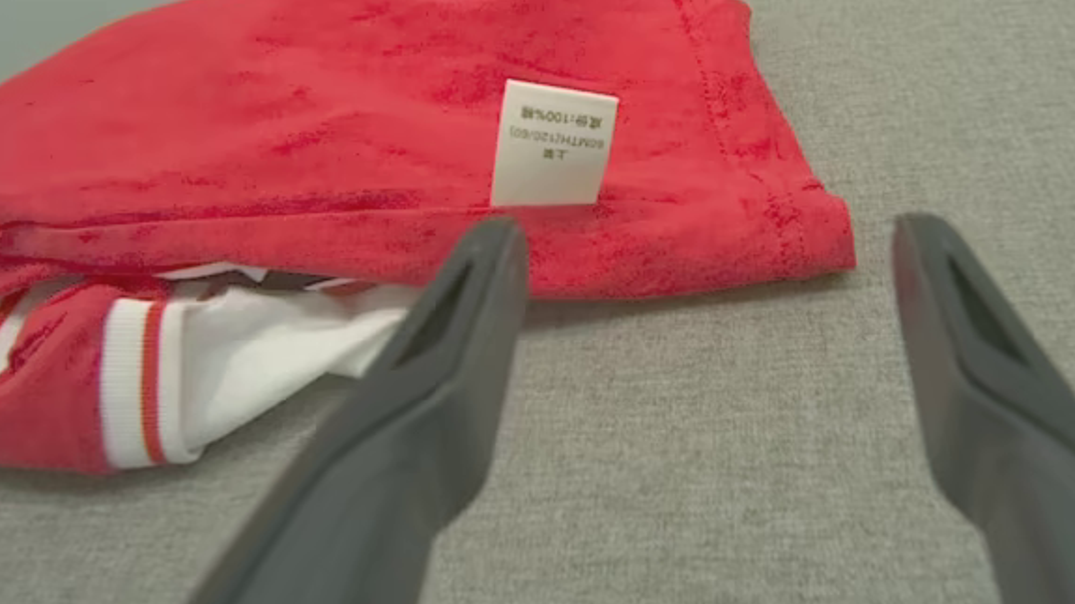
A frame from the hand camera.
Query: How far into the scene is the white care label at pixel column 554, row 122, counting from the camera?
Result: 20.8 cm
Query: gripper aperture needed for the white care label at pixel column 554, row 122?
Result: 2.5 cm
